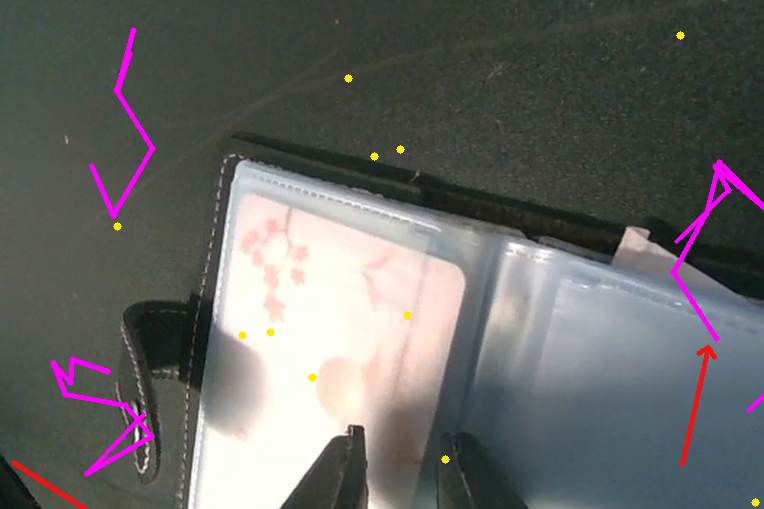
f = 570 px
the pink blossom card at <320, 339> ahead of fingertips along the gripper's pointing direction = 1.7 cm
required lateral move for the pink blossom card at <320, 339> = left
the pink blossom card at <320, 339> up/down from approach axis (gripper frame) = up: 1.4 cm
